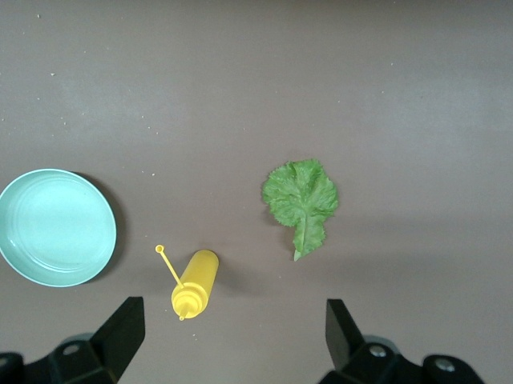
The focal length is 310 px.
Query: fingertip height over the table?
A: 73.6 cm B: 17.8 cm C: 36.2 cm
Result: C
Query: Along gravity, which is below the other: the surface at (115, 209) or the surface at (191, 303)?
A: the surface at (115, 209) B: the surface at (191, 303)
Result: A
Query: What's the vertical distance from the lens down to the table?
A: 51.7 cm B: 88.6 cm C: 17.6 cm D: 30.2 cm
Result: A
